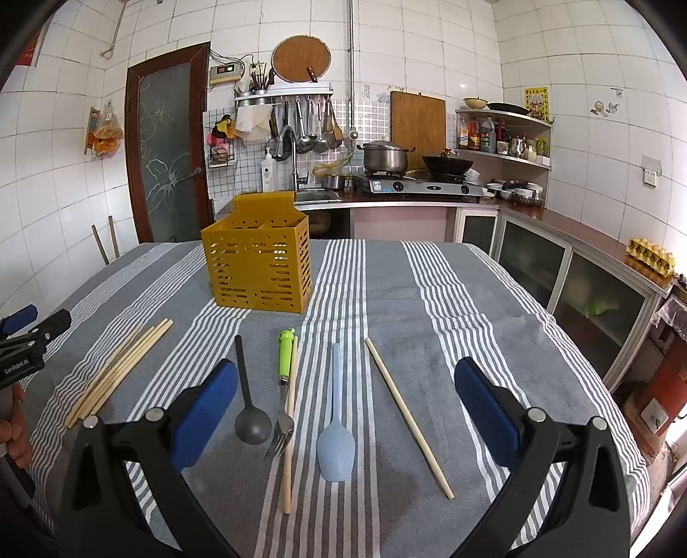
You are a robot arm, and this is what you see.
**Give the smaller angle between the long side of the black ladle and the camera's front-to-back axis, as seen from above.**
28 deg

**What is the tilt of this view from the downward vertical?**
63 deg

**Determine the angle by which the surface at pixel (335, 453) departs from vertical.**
83 deg

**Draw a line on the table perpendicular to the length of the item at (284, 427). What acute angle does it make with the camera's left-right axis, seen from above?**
4 deg

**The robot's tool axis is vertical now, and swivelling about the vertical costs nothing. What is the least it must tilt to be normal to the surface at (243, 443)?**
0 deg

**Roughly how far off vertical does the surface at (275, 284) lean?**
1 deg

